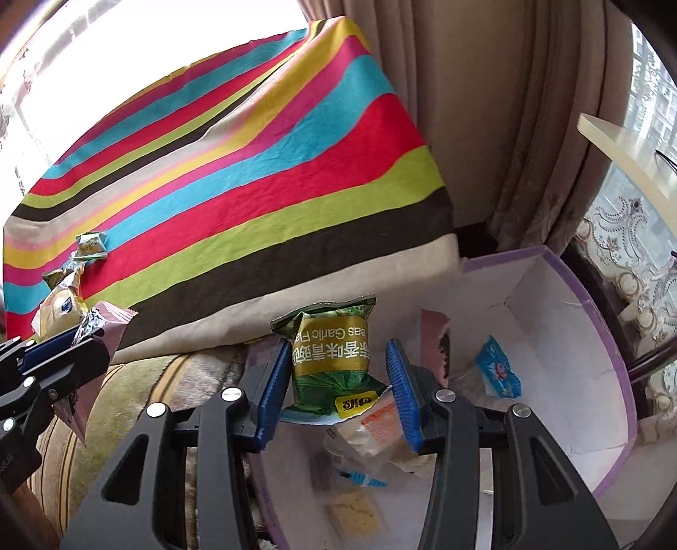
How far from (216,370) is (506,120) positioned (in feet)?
2.787

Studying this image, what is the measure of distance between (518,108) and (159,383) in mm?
913

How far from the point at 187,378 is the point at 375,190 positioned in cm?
22.1

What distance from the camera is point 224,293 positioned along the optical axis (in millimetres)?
189

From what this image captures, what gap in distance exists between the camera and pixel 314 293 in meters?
0.179

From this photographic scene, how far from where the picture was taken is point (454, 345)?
27.8 cm

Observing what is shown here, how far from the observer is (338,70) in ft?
0.759

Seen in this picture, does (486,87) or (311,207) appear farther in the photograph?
(486,87)

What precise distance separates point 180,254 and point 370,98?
24.5 centimetres

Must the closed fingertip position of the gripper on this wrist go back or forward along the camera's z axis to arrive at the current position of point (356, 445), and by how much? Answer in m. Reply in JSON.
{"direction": "forward", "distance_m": 0.037}

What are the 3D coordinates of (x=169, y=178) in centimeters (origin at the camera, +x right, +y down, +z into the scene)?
(-27.0, -16.4, 32.6)

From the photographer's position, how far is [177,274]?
208 mm

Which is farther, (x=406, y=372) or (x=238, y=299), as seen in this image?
(x=238, y=299)

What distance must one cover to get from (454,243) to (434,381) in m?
0.130

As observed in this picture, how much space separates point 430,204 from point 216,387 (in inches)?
8.67

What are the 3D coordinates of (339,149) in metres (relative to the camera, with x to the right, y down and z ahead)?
(0.000, -0.142, 0.255)

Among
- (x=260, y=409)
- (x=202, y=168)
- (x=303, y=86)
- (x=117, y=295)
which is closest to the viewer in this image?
(x=260, y=409)

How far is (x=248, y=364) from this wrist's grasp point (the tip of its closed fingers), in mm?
88

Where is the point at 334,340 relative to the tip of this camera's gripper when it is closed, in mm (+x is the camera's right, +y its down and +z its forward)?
(-3, -12, -21)

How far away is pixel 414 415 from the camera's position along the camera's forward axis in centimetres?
7.1

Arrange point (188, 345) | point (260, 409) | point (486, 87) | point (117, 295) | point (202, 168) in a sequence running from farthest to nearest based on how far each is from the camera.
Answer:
point (486, 87)
point (202, 168)
point (117, 295)
point (188, 345)
point (260, 409)

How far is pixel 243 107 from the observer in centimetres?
32.9

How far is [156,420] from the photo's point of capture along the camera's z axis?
0.189 ft

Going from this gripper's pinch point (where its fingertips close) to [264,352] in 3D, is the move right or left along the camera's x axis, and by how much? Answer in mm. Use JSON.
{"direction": "left", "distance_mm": 60}

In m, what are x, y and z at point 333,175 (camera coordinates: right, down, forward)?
(-0.006, -0.107, 0.249)

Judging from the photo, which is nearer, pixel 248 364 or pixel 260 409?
pixel 260 409

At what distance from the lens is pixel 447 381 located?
0.223 metres
